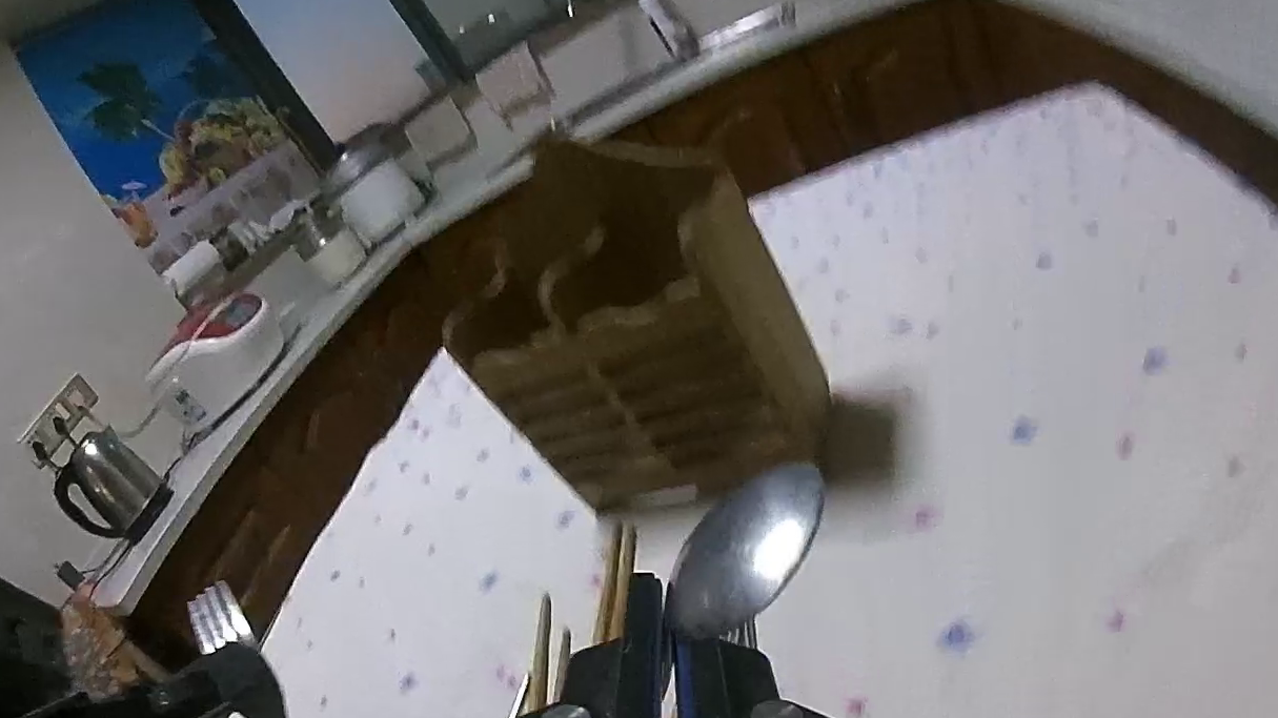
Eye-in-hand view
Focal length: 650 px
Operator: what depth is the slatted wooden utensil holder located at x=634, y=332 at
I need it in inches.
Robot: 10.5 inches from the camera.
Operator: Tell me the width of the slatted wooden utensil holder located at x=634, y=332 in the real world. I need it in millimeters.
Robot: Somewhere near 154 millimeters.
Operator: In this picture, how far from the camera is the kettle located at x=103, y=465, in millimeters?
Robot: Approximately 896 millimeters.
